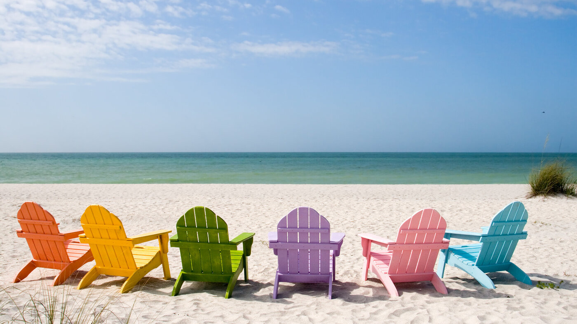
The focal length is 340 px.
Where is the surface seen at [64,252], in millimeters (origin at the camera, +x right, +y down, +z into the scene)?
(-2516, 1012, 3855)

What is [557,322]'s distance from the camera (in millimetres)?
2797

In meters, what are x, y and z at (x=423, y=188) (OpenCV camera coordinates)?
(5.80, 1.14, 14.71)

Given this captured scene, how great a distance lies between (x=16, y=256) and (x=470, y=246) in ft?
20.7

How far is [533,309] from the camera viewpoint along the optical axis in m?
3.06

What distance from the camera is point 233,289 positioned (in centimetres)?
367

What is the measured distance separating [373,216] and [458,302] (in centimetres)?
476

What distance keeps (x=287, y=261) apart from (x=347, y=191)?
33.9 feet

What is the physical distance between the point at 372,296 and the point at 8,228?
7.21 metres

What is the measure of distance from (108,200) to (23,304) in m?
8.39

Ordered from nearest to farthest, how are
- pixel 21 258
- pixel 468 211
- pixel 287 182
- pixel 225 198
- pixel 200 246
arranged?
pixel 200 246 → pixel 21 258 → pixel 468 211 → pixel 225 198 → pixel 287 182

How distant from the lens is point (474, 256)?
3.99m

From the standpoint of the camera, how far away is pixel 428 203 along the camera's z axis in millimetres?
10109

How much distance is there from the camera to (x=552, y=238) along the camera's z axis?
6.04 metres

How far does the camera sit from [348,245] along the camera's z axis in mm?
5586

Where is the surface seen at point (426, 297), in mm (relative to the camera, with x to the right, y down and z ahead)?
(1401, 1372, 3479)

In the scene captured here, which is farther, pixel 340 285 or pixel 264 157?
pixel 264 157

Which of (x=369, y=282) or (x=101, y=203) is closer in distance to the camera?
(x=369, y=282)

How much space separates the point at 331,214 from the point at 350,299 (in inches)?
193

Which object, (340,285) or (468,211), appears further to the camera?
(468,211)

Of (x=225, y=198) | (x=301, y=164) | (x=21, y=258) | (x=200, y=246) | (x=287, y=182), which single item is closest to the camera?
(x=200, y=246)

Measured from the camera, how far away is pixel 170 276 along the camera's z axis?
4129mm

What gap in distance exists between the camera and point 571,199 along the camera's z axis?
33.2 ft
